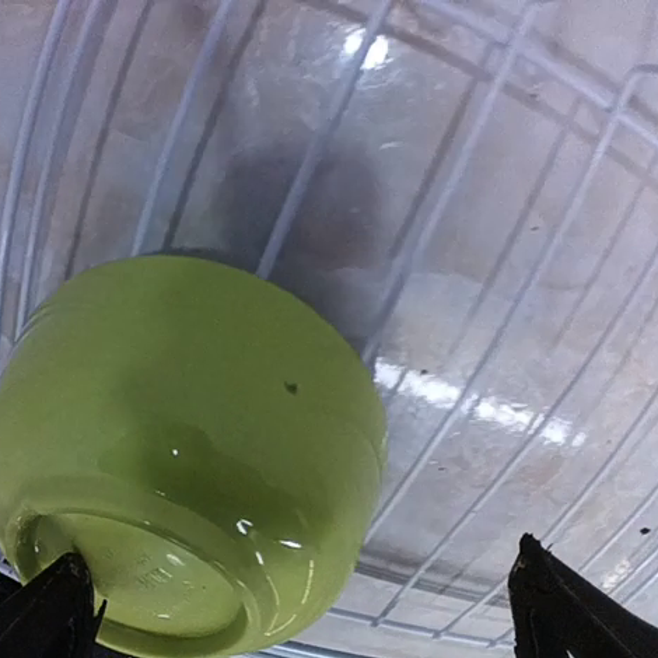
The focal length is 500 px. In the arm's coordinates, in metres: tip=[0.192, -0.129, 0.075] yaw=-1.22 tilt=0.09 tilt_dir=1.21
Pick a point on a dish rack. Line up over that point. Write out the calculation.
Dish rack: pixel (511, 45)
Going straight down, the gripper lands at: (300, 581)
Gap right in the picture ≈ 0.057 m
Gap up in the picture ≈ 0.112 m
Picture right, in the arm's axes = (cos(yaw), sin(yaw)) = (cos(-1.22), sin(-1.22)) = (0.344, -0.939)
Picture up, in the arm's axes = (-sin(yaw), cos(yaw)) = (0.939, 0.344)
Move = gap right * picture right + gap up * picture up = 0.057 * (0.344, -0.939) + 0.112 * (0.939, 0.344) = (0.125, -0.015) m
Target = tip + move = (0.192, -0.129) + (0.125, -0.015) = (0.317, -0.144) m
Distance to move = sqrt(0.125^2 + (-0.015)^2) = 0.126 m
Lined up before moving (within 0.02 m)? 0.126 >= 0.02, so no
